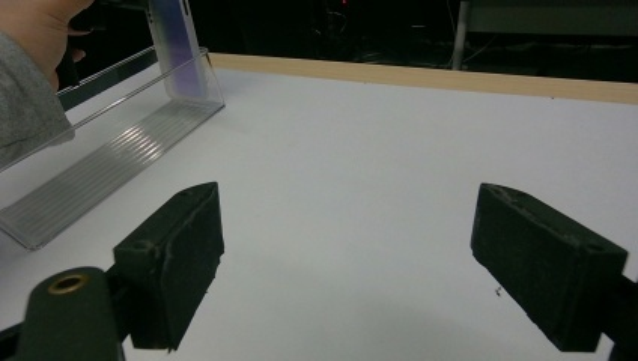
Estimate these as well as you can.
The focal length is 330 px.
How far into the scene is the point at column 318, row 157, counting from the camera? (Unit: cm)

31.0 centimeters from the camera.

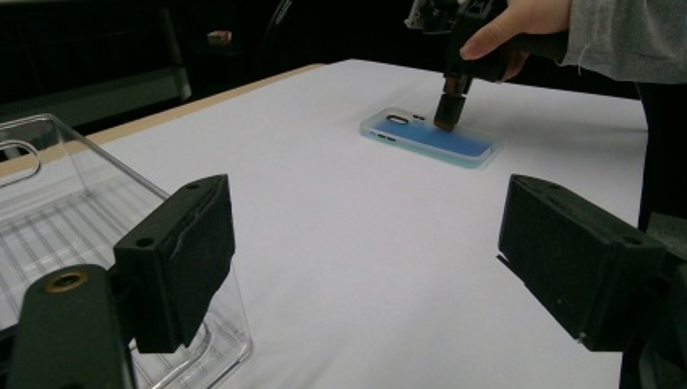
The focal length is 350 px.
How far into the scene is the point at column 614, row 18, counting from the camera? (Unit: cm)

28.9 centimeters from the camera.

